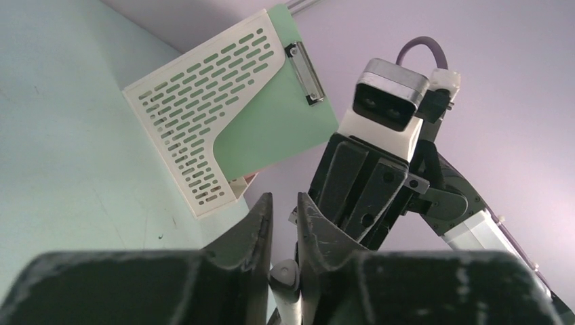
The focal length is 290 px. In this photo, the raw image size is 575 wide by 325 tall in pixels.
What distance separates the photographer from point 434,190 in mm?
275

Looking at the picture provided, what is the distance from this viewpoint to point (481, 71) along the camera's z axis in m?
0.72

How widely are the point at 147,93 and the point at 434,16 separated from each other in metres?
0.71

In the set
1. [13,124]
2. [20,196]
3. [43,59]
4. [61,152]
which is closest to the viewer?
[20,196]

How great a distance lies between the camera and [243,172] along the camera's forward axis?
50.8 cm

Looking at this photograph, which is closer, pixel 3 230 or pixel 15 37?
pixel 3 230

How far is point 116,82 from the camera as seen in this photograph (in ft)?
1.57

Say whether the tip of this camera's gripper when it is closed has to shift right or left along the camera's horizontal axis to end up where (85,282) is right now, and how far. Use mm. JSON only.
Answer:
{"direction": "left", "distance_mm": 22}

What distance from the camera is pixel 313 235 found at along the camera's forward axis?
89 mm

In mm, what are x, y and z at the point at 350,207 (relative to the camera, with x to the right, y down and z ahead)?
(43, 31, 205)

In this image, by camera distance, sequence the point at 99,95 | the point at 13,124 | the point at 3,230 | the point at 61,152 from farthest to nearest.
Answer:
the point at 99,95 > the point at 61,152 > the point at 13,124 > the point at 3,230

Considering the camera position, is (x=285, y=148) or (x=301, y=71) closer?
(x=301, y=71)

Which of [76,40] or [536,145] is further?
[536,145]

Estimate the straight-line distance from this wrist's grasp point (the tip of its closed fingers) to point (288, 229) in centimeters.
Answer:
68.9

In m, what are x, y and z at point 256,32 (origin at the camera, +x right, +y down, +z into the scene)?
(-0.049, -0.198, 0.439)

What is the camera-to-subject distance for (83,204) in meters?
0.33

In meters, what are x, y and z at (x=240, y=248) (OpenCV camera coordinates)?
(-0.013, 0.023, 0.077)

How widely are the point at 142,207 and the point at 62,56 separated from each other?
23.2cm

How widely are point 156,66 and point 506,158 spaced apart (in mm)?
842

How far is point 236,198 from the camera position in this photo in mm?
525

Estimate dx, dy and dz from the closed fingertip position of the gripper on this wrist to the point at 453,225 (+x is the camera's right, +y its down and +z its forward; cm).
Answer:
(17.3, 4.7, 15.2)

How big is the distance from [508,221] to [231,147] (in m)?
0.68

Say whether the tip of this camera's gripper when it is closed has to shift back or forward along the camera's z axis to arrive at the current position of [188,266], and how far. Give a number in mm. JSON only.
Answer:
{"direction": "back", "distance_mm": 115}

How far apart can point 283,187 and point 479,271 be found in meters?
0.79

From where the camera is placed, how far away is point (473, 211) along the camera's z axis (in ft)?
0.97

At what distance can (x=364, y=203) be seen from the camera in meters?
0.20

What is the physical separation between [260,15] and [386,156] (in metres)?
0.34
